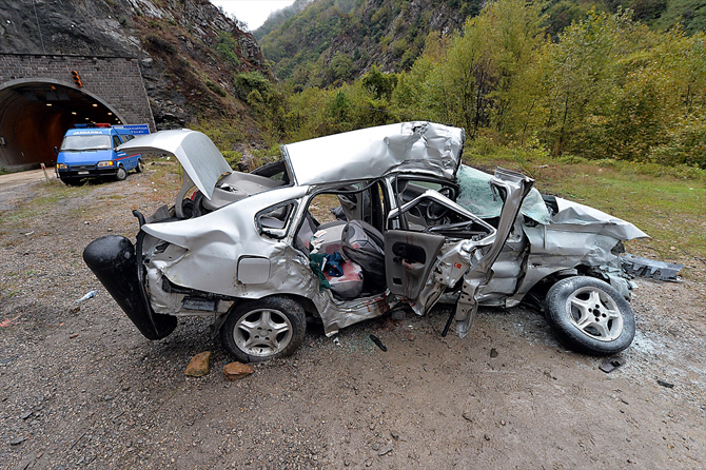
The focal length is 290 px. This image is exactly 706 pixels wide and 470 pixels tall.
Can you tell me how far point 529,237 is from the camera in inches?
110

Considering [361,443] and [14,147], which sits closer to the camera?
[361,443]

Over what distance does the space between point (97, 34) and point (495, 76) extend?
21606 mm

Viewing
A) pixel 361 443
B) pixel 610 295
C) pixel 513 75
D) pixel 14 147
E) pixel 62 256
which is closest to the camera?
pixel 361 443

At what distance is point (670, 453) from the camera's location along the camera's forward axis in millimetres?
1856

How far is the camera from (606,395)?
89.1 inches

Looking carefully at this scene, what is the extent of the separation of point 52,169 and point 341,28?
8196cm

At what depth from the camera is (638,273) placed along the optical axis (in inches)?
153

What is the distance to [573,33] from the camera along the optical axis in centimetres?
1295

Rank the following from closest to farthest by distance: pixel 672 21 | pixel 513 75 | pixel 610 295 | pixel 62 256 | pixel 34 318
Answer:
1. pixel 610 295
2. pixel 34 318
3. pixel 62 256
4. pixel 513 75
5. pixel 672 21

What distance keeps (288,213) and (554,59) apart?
1627 centimetres

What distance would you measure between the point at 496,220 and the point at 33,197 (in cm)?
1228

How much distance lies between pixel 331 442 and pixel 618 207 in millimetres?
8226

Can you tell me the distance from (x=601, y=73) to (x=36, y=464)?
60.7 ft

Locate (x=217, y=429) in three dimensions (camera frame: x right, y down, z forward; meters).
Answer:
(-0.94, 1.35, 2.05)

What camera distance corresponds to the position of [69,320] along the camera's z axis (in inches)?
127

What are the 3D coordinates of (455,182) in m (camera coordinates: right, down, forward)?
(1.06, -0.54, 3.05)

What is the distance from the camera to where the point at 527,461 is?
1836mm

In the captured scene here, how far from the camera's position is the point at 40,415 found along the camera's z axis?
216 centimetres

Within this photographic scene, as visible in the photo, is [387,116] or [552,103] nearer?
[552,103]

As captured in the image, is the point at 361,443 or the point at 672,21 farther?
the point at 672,21

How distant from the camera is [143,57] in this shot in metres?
17.8

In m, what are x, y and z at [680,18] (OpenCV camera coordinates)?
(31.01, -20.52, 27.95)
